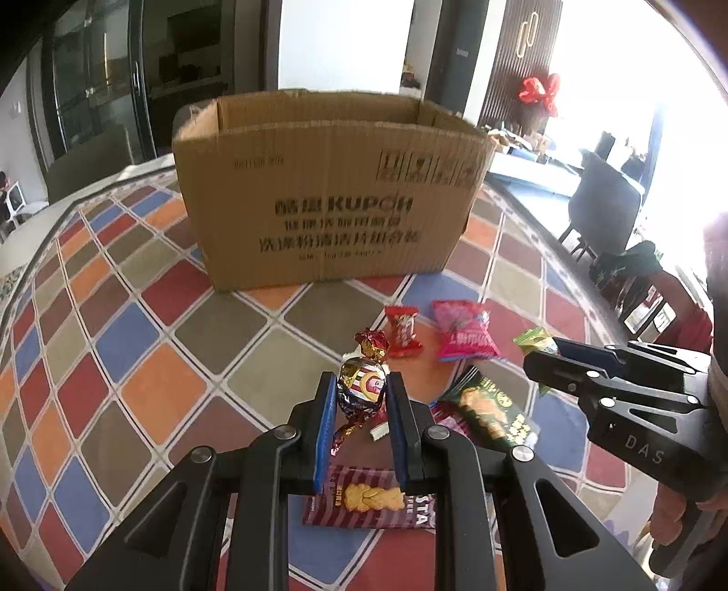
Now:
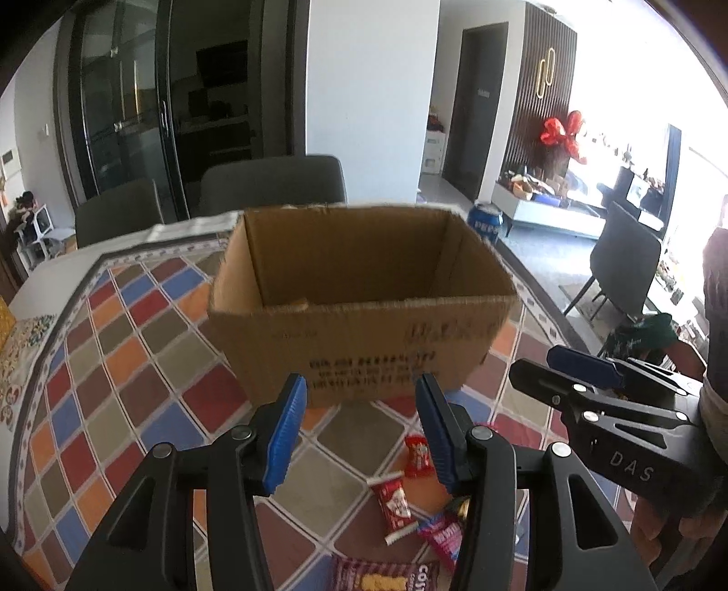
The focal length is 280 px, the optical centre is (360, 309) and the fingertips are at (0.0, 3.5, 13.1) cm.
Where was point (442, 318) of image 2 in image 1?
[416, 149]
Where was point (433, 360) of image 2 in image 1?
[410, 212]
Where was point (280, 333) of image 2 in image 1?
[243, 159]
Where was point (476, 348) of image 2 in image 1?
[455, 204]
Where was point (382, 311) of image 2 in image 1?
[353, 130]
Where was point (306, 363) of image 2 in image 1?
[272, 207]
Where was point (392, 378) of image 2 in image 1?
[367, 237]
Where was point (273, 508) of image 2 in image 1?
[231, 403]
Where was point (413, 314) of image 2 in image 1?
[385, 138]
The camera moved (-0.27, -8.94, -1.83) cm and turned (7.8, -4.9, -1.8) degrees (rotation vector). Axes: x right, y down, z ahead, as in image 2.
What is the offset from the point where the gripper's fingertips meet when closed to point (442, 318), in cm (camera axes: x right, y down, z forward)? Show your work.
Match in image 1: (416, 149)
Lens distortion: too large to triangulate
Depth by eye ≈ 19.1 cm
Right of the camera = (x - centre x) × depth / focal length = (442 - 360) × 19.1 / 280 = 5.6 cm
Down from the camera = (y - centre y) × depth / focal length = (318 - 309) × 19.1 / 280 = 0.6 cm
Offset = (right, down, depth) - fingertips = (5.6, 0.6, 19.1) - (0.0, 3.5, 13.1) = (5.6, -2.9, 6.0) cm
Between the fingers? no
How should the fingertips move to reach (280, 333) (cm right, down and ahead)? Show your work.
Match in image 1: (243, 159)
Lens distortion: too large to triangulate
Depth by eye ≈ 18.0 cm
Right of the camera ≈ -5.3 cm
Down from the camera ≈ 1.6 cm
Offset = (right, down, depth) - fingertips = (-5.3, 1.6, 18.0) - (0.0, 3.5, 13.1) = (-5.3, -1.9, 4.9) cm
Between the fingers? no
